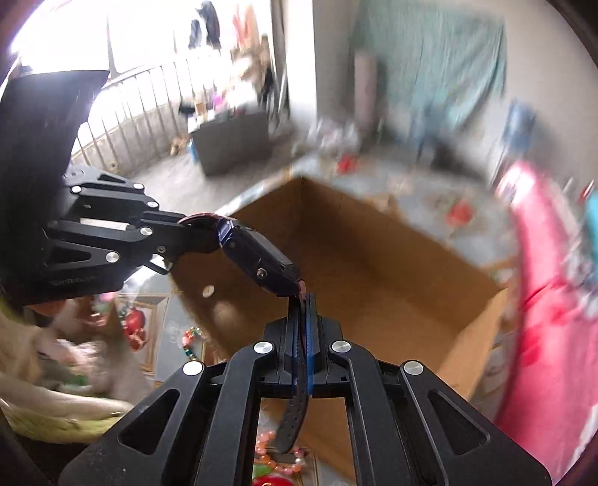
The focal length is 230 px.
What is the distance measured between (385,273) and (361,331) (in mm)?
84

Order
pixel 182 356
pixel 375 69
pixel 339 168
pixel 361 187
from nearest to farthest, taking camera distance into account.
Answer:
pixel 182 356 → pixel 361 187 → pixel 339 168 → pixel 375 69

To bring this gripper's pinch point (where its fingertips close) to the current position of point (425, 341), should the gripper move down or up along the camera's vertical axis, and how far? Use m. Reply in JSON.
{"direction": "down", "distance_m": 0.077}

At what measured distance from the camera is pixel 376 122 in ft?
6.027

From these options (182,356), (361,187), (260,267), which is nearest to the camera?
(260,267)

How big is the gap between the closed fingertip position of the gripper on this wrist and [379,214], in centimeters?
16.7

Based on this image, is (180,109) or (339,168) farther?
(180,109)

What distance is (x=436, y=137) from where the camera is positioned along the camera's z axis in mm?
1507

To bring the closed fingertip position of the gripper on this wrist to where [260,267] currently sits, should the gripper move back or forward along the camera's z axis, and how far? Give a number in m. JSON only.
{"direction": "back", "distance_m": 0.023}

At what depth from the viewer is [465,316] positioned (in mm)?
217

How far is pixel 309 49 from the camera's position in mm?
1234

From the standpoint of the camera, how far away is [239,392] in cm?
5.4

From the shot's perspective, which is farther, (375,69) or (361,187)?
(375,69)

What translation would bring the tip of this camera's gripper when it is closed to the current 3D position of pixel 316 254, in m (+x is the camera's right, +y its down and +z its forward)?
(0.015, -0.024, 0.200)

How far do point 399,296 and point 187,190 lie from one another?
1.535 meters

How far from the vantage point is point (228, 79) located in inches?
61.00

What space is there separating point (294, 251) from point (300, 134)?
1792 mm

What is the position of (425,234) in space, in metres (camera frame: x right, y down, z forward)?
(0.128, -0.011, 0.223)

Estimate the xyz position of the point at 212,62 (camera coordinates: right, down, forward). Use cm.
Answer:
(-104.1, -204.5, 179.7)

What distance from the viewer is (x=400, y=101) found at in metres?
1.611

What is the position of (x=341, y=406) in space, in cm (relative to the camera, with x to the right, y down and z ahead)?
(3.6, 16.2, 18.7)

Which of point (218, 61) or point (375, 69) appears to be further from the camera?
point (218, 61)

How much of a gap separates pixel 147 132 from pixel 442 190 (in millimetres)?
2556

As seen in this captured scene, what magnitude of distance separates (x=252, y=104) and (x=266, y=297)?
5.301ft

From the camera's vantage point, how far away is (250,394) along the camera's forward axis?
2.14 inches

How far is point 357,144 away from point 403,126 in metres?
0.556

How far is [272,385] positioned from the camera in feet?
0.205
